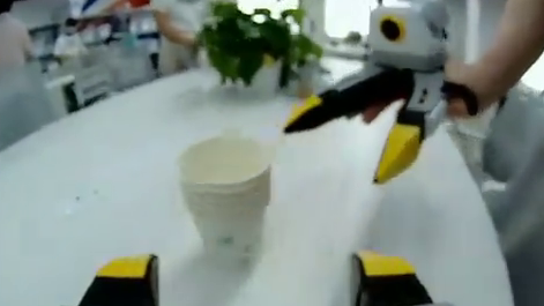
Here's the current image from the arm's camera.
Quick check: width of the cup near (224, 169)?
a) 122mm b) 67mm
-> b) 67mm
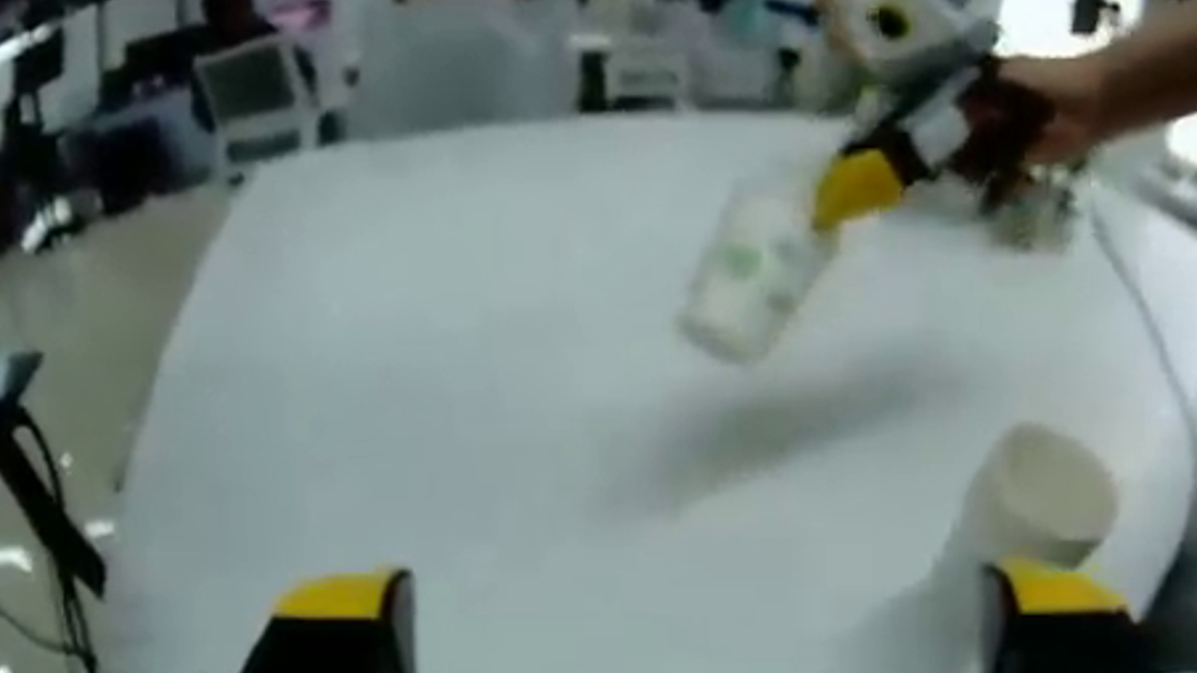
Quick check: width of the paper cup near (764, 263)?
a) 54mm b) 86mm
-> a) 54mm
